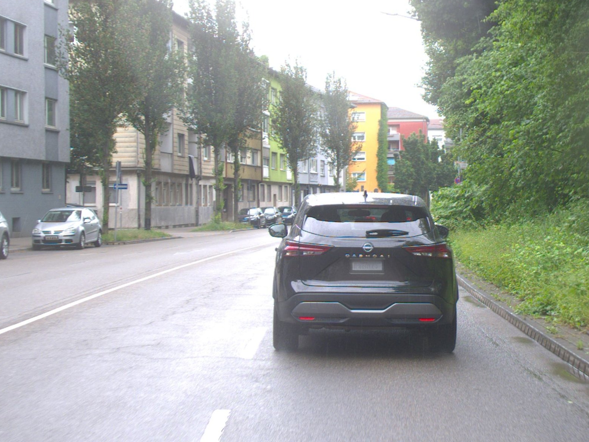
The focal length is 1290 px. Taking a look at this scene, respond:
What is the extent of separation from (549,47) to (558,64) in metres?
0.68

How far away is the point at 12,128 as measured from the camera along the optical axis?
50146 mm

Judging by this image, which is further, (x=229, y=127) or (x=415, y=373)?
(x=229, y=127)

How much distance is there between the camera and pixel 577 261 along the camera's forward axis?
17.1 meters

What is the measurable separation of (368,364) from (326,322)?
591 mm

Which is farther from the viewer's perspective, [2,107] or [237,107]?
[237,107]

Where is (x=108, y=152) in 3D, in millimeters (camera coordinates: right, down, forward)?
(-8951, -3297, 62007)

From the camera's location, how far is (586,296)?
13.8 meters

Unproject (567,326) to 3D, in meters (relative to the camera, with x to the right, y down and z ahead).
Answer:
(3.07, 1.19, 14.49)

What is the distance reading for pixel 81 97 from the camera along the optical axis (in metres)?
58.7

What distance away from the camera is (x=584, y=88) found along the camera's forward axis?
2011 cm

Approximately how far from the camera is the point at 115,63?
5102 centimetres

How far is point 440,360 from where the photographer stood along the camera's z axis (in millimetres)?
12017

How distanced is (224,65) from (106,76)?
2315 cm

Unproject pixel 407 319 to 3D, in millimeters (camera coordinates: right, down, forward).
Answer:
(1021, 886, 11656)

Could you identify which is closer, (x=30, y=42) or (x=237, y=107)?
(x=30, y=42)

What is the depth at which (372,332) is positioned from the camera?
11635 millimetres

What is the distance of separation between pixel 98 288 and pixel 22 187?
3085 centimetres

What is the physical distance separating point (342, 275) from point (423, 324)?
0.87 m

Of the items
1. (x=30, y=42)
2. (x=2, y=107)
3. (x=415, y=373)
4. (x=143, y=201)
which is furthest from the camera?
(x=143, y=201)

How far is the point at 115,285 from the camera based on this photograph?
2324 centimetres

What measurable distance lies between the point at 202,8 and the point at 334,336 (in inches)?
2537

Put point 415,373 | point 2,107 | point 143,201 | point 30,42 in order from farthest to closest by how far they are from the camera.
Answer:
point 143,201 > point 30,42 > point 2,107 > point 415,373
